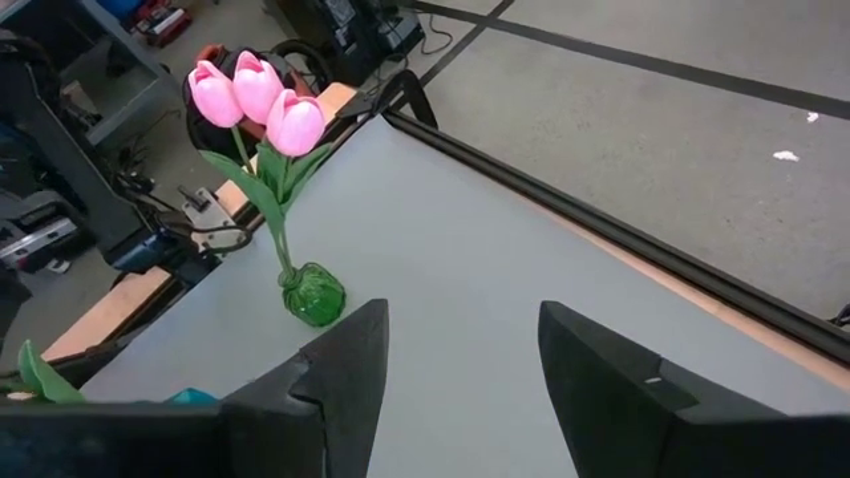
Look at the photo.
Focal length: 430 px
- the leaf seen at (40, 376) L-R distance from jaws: Left by 24.9 centimeters
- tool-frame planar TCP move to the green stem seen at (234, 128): Left by 15.5 centimeters / up by 2.3 centimeters
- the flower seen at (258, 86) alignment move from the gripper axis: Left by 12.4 centimeters / up by 5.2 centimeters
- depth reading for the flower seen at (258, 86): 28.7 centimeters
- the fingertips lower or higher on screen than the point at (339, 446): Higher
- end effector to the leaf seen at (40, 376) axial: 12.0 centimeters
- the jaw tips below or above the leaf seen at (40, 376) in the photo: Above
